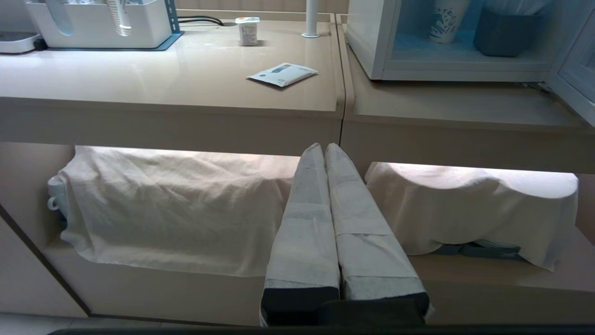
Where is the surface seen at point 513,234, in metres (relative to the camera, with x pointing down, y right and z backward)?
(0.170, 0.579, -0.801)

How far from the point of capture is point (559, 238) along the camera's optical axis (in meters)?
0.792

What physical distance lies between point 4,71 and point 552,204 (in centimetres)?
127.8

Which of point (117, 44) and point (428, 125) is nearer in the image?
point (428, 125)

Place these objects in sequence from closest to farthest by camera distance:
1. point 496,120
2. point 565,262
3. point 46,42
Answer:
1. point 496,120
2. point 46,42
3. point 565,262

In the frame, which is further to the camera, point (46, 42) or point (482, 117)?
point (46, 42)

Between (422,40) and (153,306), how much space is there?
112.3 centimetres

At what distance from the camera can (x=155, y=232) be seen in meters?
0.869

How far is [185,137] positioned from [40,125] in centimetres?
28.3

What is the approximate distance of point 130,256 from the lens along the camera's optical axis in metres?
0.859

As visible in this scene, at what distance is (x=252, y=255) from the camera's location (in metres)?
0.835

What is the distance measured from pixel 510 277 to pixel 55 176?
4.327ft

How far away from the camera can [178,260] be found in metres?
0.851

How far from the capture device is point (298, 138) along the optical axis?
558mm

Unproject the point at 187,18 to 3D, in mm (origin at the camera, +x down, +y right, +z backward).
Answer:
(-513, -373, -1001)

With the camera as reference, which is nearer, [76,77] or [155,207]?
[76,77]

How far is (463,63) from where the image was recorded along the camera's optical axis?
581mm

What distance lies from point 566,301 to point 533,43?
0.728 metres

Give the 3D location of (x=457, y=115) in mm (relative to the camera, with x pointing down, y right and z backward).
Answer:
(-97, 276, -518)

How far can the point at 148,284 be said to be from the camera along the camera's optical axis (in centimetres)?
91.4

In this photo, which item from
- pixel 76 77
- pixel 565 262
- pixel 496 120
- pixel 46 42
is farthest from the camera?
pixel 565 262

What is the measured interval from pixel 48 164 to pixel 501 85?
1.177 metres

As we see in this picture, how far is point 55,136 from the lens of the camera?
0.589m
